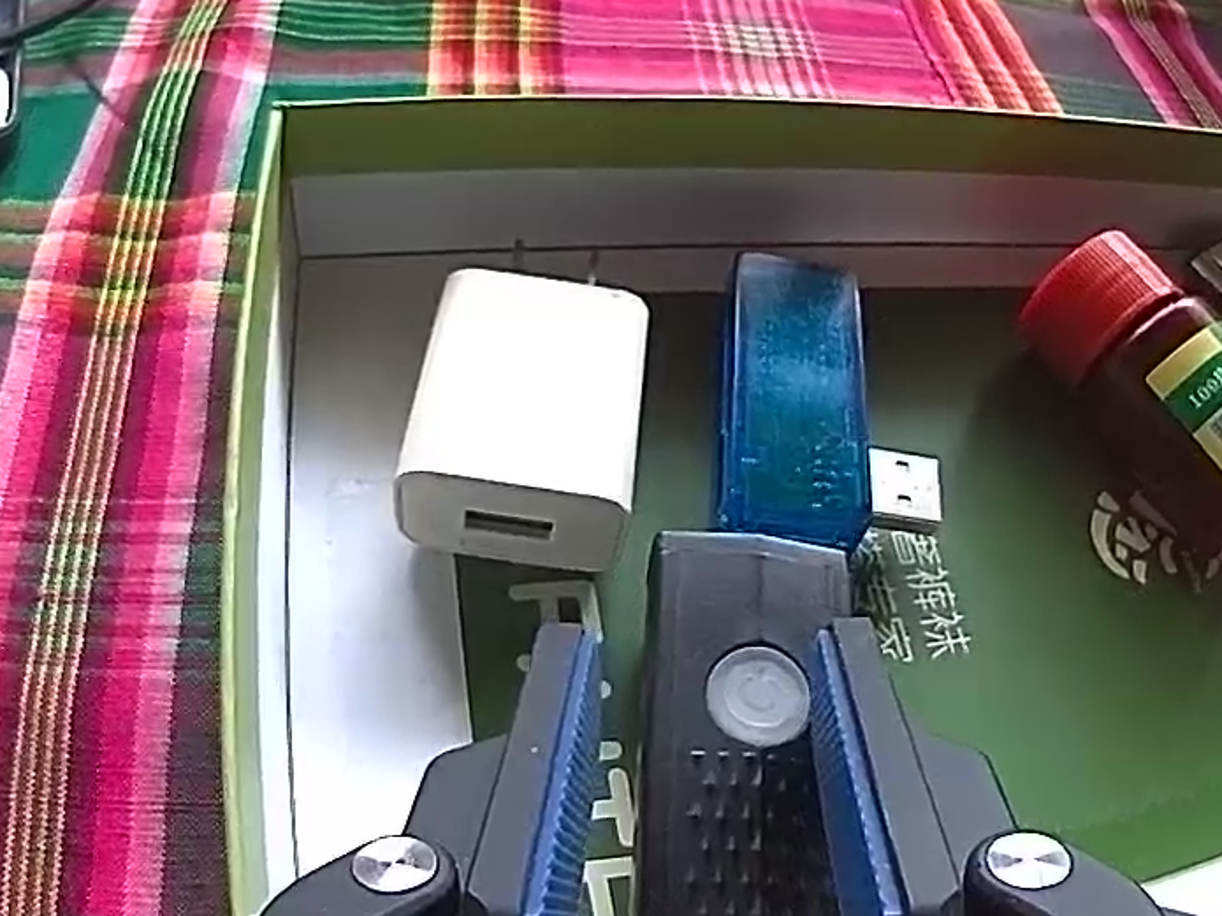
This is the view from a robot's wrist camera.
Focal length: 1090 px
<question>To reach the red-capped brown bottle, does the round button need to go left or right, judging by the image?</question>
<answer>Right</answer>
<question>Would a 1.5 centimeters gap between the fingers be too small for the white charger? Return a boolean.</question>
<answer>True</answer>
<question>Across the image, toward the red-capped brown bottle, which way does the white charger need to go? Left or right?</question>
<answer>Right</answer>
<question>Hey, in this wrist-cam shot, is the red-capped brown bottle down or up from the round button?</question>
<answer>Up</answer>
